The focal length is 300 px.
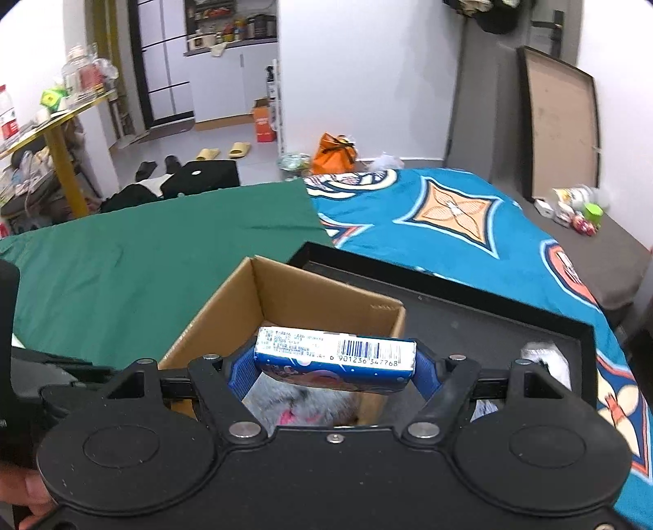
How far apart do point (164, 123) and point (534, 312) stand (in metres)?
3.32

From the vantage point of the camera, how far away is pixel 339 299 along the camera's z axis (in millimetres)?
254

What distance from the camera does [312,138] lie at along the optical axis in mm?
1372

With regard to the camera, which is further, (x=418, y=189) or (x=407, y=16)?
(x=407, y=16)

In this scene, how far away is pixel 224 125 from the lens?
2237mm

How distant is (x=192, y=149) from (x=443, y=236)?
80.89 inches

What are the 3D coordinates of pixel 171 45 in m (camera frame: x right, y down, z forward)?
(-1.538, -2.094, 1.962)

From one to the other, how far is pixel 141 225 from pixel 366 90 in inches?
46.75

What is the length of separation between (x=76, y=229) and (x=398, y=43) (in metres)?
1.42

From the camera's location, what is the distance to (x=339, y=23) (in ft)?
3.33

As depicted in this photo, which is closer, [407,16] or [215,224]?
[215,224]

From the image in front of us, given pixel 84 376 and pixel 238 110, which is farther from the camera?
pixel 238 110

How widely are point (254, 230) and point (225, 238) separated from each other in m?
0.05

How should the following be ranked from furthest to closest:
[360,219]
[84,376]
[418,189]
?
[418,189] > [360,219] > [84,376]

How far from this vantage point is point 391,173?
0.60 m

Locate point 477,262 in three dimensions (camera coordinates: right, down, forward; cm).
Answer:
(20.6, -0.9, 40.9)

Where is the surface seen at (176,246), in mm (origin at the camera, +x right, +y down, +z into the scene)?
(-260, -37, 450)

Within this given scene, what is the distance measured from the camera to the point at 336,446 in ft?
0.17

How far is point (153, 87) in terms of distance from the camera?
2198mm

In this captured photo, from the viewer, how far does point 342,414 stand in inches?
7.82

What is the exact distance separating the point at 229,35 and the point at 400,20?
1.72 meters

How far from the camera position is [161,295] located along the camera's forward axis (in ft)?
1.22

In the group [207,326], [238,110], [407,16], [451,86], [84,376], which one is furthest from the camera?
[238,110]
